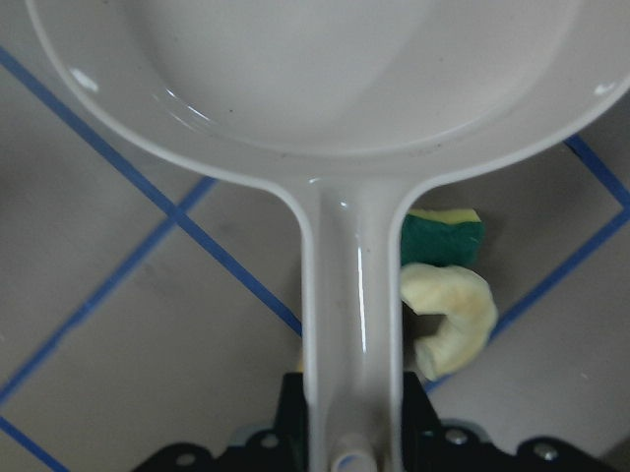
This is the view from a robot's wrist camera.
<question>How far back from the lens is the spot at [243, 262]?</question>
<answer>~13.5 inches.</answer>
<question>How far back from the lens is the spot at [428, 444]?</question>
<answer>~4.1 inches.</answer>
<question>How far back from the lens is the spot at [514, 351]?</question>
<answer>~13.8 inches.</answer>
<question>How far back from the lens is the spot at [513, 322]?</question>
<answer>~13.7 inches.</answer>
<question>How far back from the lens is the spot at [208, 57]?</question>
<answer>~7.7 inches.</answer>
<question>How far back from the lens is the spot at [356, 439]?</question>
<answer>~5.2 inches.</answer>
